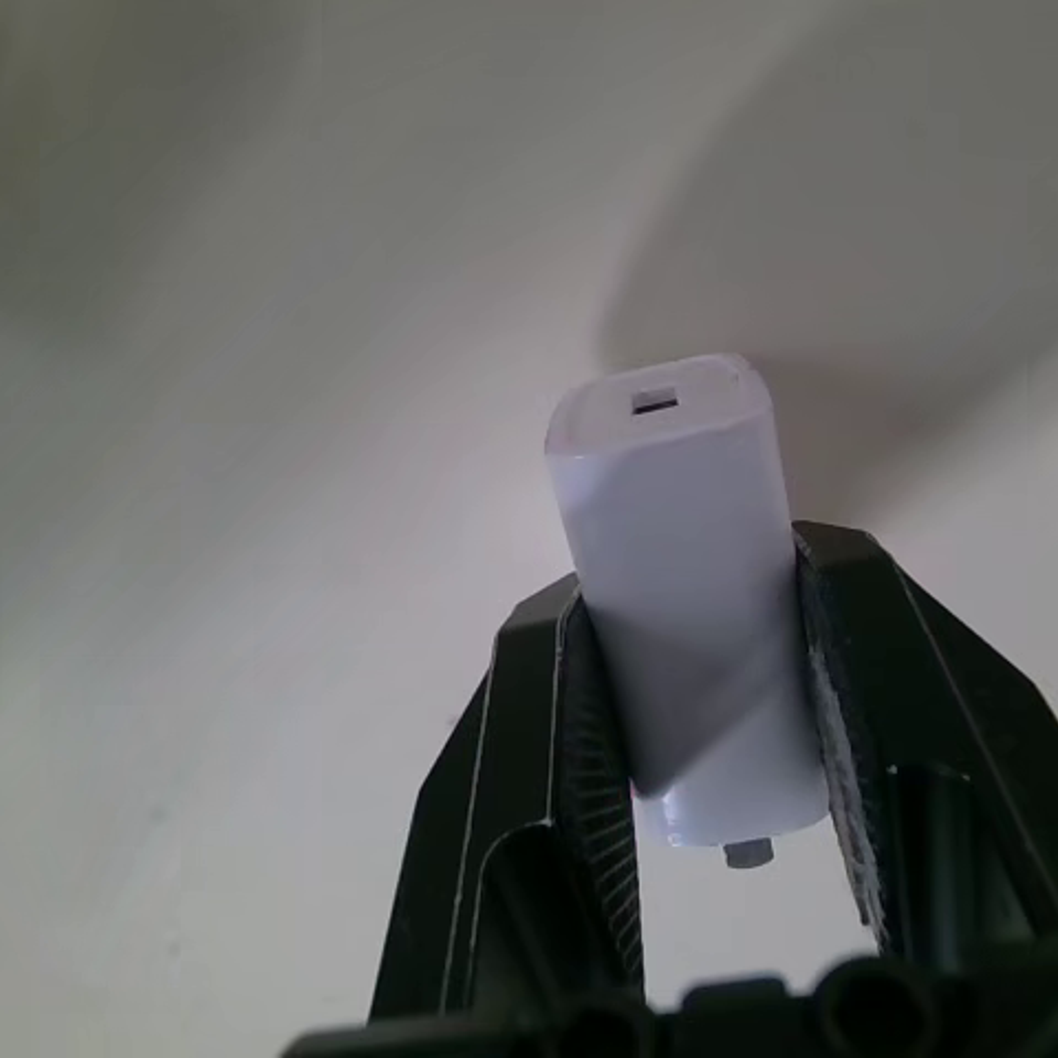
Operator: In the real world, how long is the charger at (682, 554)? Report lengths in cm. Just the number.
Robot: 5.0
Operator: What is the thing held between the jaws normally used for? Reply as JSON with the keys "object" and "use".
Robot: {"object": "white power adapter", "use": "charging or powering electronic devices"}
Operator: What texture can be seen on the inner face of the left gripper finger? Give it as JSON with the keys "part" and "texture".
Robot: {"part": "inner face of the left finger", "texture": "ridged, with a row of thin parallel lines"}
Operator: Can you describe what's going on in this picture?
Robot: A black two-fingered gripper is holding a white block-shaped item that looks like a charger, with a small slot at one end and a grey prong at the other. Behind it is a plain pale surface with soft shadows falling across it. Nothing else is lying around.
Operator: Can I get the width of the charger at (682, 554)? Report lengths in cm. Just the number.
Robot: 1.9
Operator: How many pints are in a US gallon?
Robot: Eight pints
